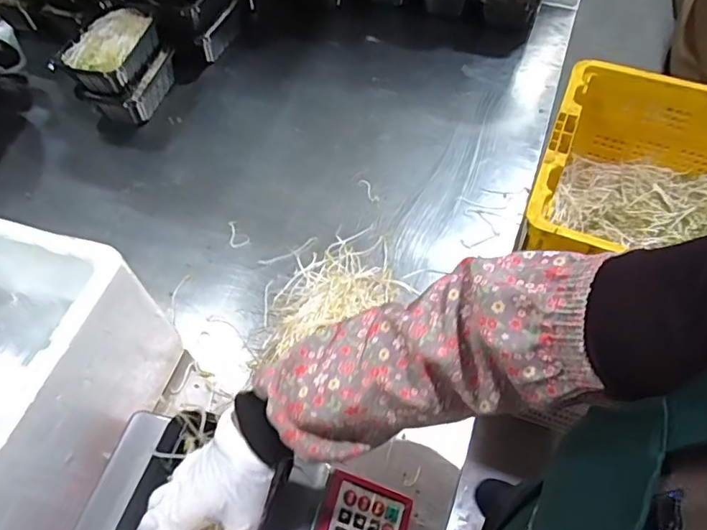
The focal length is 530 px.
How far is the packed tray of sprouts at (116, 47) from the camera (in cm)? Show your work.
Edges: (151, 17), (83, 86)
Physical size ~ 15.8 cm
Size in pixels = sqrt((151 - 83)**2 + (86 - 17)**2) = 97 px
Depth = focal length * physical size / size in pixels = 530 * 15.8 / 97 = 86.3 cm
